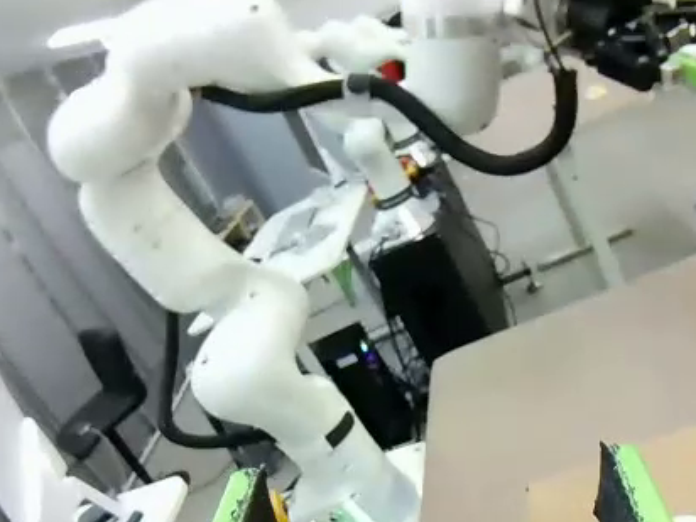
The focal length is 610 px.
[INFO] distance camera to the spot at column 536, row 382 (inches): 29
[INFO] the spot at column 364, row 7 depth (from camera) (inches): 187
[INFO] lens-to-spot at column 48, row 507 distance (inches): 31
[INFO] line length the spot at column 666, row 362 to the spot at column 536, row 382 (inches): 7
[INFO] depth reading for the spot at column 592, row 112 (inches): 62
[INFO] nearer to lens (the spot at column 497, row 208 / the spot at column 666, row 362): spot at column 666, row 362
